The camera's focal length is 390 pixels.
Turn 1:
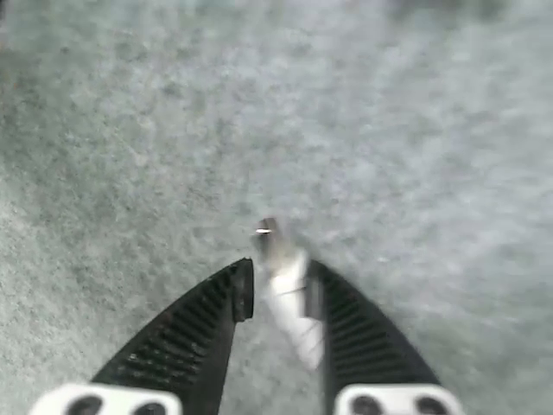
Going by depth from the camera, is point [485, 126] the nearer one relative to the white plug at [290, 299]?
Yes
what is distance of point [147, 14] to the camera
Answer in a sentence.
The range from the camera to point [147, 14] is 5.4 in.
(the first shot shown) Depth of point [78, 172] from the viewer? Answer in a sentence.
Measured from the camera, point [78, 172] is 6.6 in away.
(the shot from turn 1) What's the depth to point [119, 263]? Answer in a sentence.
The distance between the lens and point [119, 263] is 7.0 in.
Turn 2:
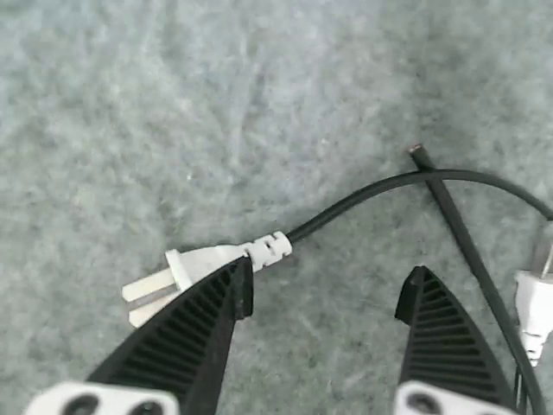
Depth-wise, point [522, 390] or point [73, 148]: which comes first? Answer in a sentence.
Between point [522, 390] and point [73, 148], the lens is nearest to point [73, 148].
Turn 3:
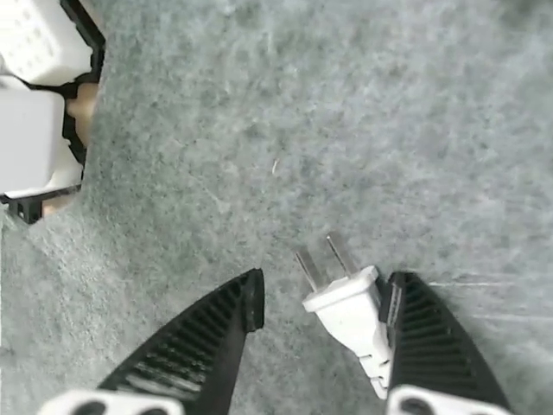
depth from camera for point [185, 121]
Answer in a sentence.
From the look of it, point [185, 121] is 5.9 in from the camera.
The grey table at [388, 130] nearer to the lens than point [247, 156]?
Yes
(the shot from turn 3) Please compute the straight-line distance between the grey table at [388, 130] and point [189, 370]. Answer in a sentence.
The segment joining the grey table at [388, 130] and point [189, 370] has a length of 3.2 in.
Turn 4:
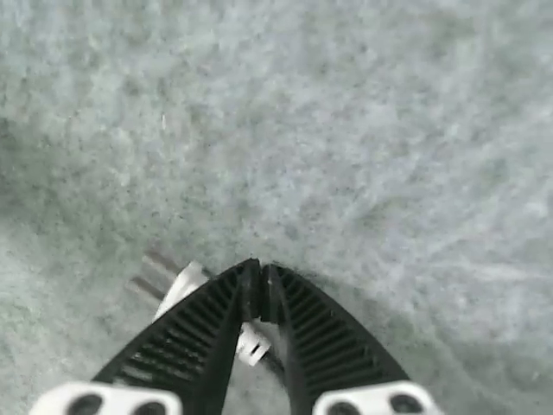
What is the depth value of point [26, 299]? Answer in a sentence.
The distance between the camera and point [26, 299] comes out to 7.4 in.
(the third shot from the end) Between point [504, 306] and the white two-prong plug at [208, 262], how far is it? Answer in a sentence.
The distance of the white two-prong plug at [208, 262] from point [504, 306] is about 4.6 in.
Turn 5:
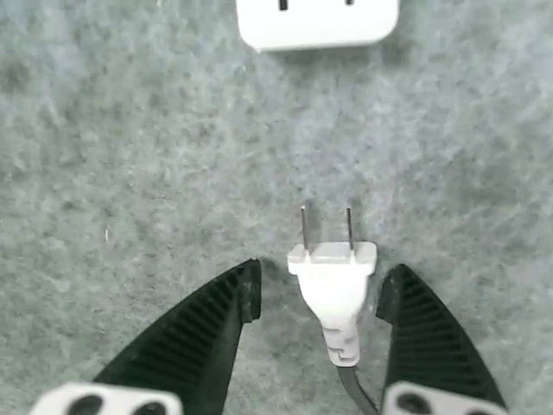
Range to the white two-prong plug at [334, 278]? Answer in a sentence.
The camera is separated from the white two-prong plug at [334, 278] by 4.4 in.
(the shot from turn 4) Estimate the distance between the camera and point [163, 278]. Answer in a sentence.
Point [163, 278] sits 5.9 in from the camera.
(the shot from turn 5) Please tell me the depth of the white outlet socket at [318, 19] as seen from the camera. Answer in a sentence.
Along the camera's viewing axis, the white outlet socket at [318, 19] is 2.9 in out.
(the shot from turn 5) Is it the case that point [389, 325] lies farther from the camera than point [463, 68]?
Yes
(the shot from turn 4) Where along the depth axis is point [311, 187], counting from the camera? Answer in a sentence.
The camera sees point [311, 187] at a depth of 4.5 in.
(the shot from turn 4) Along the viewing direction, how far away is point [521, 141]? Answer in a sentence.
Point [521, 141] sits 3.5 in from the camera.
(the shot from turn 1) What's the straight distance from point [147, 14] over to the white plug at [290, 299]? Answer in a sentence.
Measured point to point, point [147, 14] and the white plug at [290, 299] are 4.6 in apart.
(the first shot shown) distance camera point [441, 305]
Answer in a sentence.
The camera is separated from point [441, 305] by 5.4 in.
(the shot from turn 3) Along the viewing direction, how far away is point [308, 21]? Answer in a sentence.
Measured from the camera, point [308, 21] is 4.6 in away.
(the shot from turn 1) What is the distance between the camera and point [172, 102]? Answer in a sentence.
The picture puts point [172, 102] at a depth of 5.7 in.
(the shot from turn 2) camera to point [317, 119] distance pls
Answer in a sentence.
The camera depth at point [317, 119] is 5.1 in.
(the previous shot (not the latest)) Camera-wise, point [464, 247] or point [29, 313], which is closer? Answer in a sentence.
Looking at point [464, 247] and point [29, 313], the camera sits closer to point [464, 247].
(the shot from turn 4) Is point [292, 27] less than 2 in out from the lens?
No
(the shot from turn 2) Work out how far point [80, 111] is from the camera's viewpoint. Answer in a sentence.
From where the picture was taken, point [80, 111] is about 4.6 in away.
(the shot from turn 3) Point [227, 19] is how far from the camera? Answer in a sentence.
Seen from the camera, point [227, 19] lies at a depth of 5.2 in.
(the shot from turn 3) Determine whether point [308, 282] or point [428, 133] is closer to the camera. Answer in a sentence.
For point [308, 282] versus point [428, 133], closer to the camera is point [428, 133].
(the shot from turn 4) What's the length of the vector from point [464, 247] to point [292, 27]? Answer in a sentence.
The vector from point [464, 247] to point [292, 27] has a length of 2.9 in.
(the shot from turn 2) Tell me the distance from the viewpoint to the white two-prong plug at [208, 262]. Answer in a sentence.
The depth of the white two-prong plug at [208, 262] is 5.1 in.
